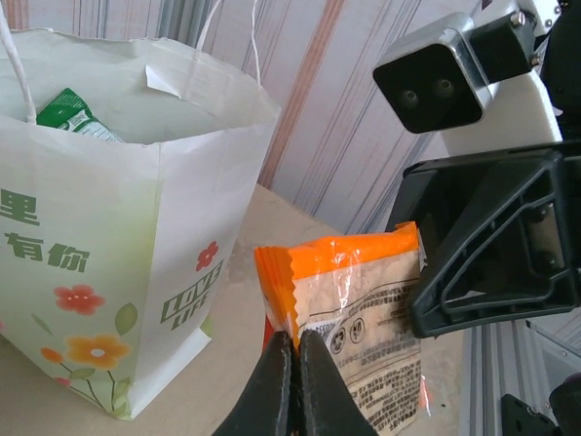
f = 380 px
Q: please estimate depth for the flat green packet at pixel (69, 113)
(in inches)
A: It's roughly 11.7 inches from the lens.
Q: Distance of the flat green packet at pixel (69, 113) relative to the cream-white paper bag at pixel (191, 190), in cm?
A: Best guess: 14.6 centimetres.
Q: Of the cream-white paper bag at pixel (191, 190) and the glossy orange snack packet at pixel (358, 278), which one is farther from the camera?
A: The cream-white paper bag is further.
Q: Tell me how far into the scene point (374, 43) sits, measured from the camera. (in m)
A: 0.593 metres, roughly.
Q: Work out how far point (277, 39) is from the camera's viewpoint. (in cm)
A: I'd say 65.0 centimetres.
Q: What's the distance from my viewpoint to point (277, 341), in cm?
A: Roughly 8.7 centimetres from the viewpoint.
